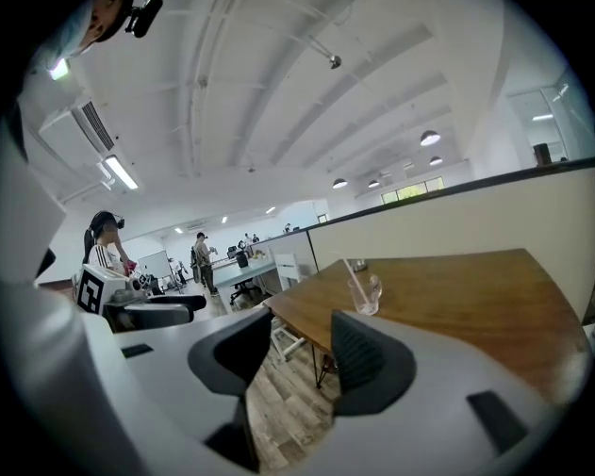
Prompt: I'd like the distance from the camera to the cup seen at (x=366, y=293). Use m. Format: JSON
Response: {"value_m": 0.357}

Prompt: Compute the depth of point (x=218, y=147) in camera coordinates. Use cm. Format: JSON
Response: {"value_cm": 294.3}

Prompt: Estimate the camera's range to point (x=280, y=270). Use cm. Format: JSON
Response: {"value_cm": 138.3}

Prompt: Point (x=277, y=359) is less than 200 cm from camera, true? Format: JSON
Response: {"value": true}

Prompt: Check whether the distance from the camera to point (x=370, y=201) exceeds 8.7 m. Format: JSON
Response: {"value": false}

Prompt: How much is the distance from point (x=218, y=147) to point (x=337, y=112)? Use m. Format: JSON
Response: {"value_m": 3.098}

